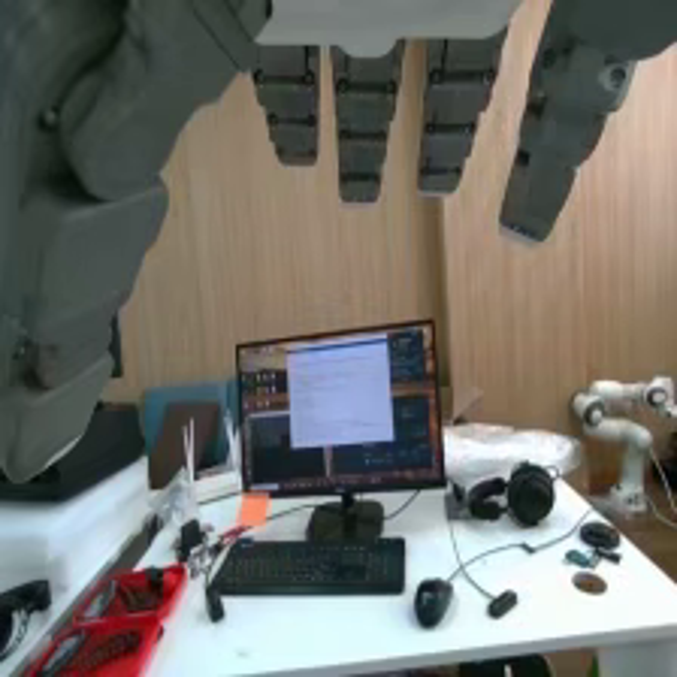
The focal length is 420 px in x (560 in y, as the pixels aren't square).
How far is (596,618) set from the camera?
28.83 inches

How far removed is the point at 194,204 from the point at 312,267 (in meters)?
0.837

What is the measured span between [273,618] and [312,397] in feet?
1.342

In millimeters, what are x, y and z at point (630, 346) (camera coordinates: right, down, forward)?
(1769, 42, 2527)

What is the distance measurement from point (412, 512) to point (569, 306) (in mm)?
1864

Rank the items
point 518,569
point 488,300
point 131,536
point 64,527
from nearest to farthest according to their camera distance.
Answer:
point 518,569, point 64,527, point 131,536, point 488,300

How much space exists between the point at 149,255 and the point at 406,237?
1.697m

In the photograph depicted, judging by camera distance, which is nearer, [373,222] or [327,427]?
[327,427]

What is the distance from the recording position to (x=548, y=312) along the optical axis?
97.46 inches

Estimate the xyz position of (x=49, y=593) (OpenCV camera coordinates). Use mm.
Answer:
(-674, 446, 946)

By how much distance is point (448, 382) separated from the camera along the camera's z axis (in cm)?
254.0

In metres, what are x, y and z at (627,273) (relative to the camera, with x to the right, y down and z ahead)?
(1.731, -0.292, 2.499)

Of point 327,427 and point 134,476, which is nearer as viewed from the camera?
point 327,427

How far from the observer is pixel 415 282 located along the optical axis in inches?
106.31

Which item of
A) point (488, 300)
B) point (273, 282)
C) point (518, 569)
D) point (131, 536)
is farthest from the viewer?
point (273, 282)

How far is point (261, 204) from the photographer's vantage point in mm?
2703

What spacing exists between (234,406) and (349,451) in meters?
1.650

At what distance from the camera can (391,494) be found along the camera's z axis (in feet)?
4.006

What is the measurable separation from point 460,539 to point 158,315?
2.380 metres

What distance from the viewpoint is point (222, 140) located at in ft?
8.796

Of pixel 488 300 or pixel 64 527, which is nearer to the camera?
pixel 64 527

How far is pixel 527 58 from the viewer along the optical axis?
2.407 meters

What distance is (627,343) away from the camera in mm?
2525
